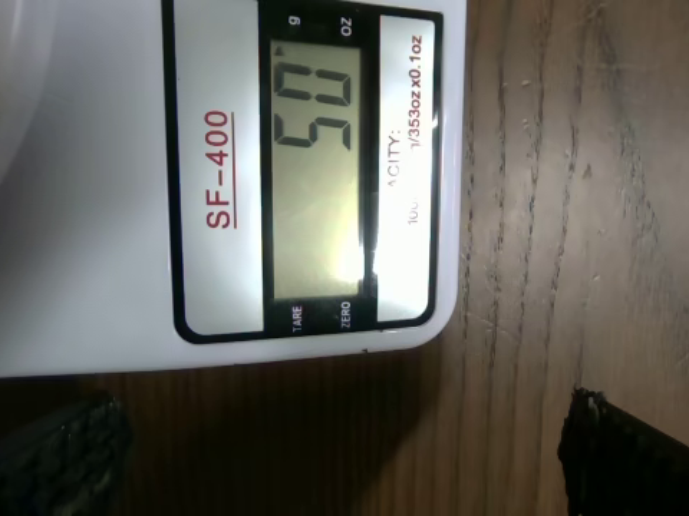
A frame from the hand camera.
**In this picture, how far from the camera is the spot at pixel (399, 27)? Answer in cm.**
roughly 10 cm

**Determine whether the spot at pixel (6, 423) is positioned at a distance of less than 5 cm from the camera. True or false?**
false

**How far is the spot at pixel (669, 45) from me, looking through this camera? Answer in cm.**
roughly 12 cm

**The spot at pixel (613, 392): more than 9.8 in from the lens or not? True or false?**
false

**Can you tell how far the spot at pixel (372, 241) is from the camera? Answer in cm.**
roughly 10 cm

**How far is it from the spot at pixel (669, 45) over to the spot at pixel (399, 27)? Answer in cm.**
roughly 8 cm

